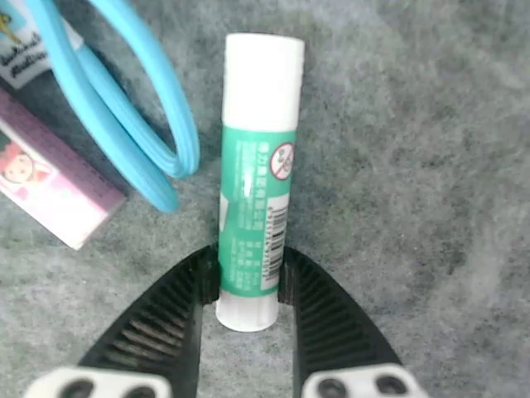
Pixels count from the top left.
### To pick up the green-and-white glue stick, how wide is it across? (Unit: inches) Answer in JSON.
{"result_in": 0.8}

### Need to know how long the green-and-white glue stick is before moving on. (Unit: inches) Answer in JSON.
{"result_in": 3.4}

